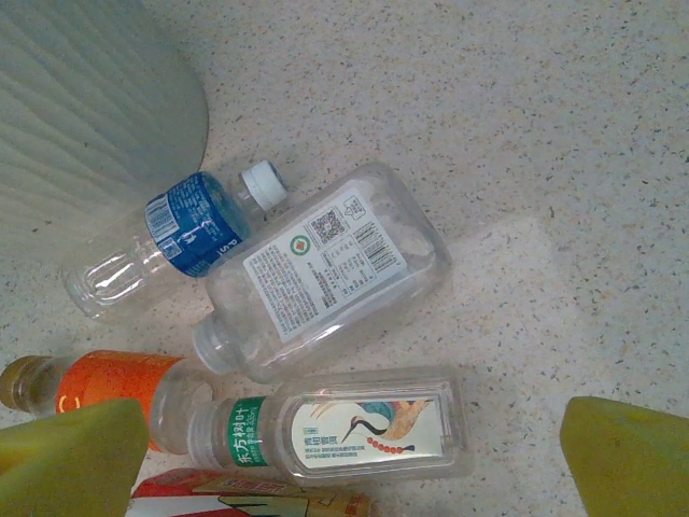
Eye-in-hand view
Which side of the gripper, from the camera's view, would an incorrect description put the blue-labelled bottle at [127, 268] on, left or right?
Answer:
right
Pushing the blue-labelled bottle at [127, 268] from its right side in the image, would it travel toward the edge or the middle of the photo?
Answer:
the edge
